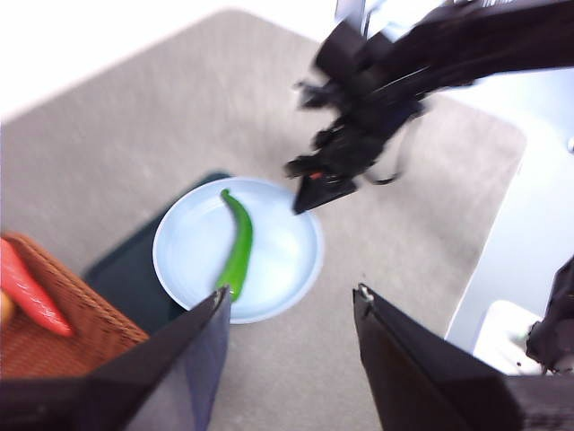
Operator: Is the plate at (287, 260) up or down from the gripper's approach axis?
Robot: In the end effector's frame, pointing straight at the plate at (287, 260) requires the gripper to move down.
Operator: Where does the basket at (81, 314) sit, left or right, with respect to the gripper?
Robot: For the basket at (81, 314), it's left.
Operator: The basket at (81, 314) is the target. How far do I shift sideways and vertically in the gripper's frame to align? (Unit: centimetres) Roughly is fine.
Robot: It's 24 cm to the left and 19 cm down in the gripper's frame.
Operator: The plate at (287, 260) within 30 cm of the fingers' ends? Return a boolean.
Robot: false
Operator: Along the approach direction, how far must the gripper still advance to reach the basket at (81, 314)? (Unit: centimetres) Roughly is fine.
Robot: Roughly 27 cm.
